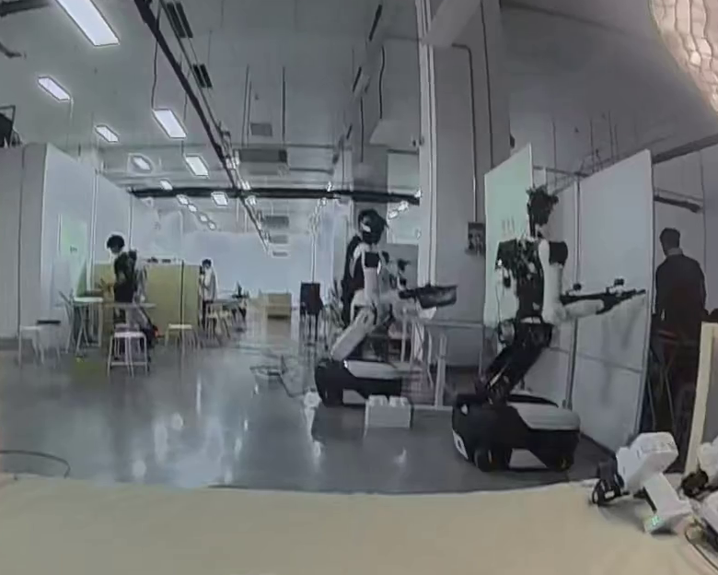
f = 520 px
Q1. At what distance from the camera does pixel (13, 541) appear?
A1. Its depth is about 618 mm.

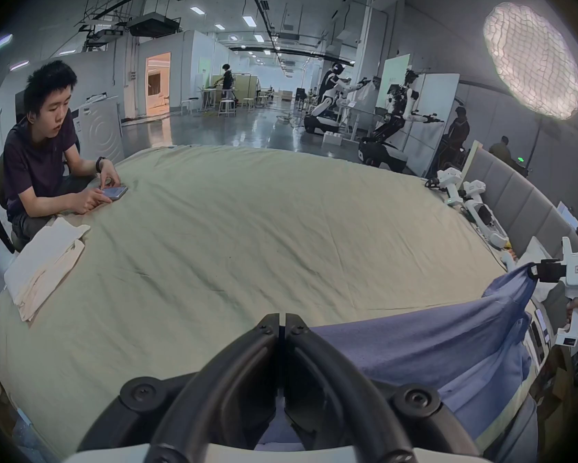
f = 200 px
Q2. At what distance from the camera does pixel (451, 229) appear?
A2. Its depth is about 569 mm.

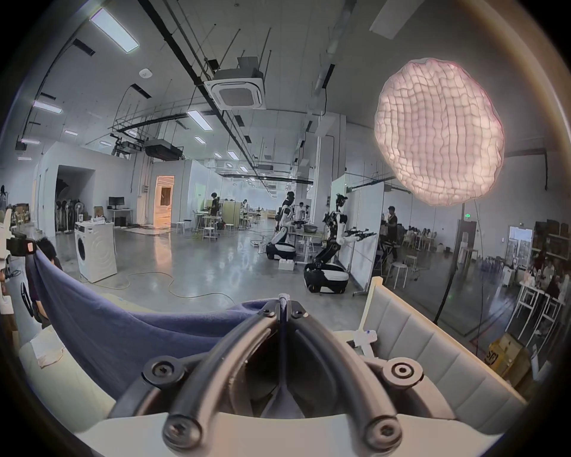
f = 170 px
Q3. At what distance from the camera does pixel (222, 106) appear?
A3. Its depth is about 2705 mm.

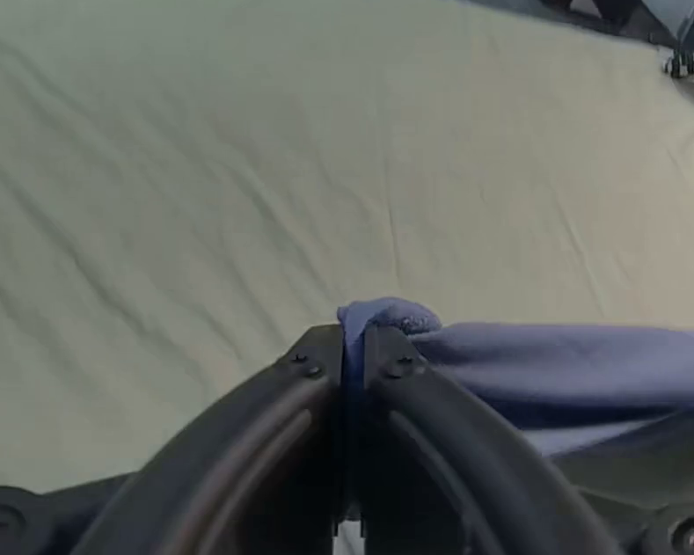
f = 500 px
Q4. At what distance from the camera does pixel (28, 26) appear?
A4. Its depth is about 542 mm.

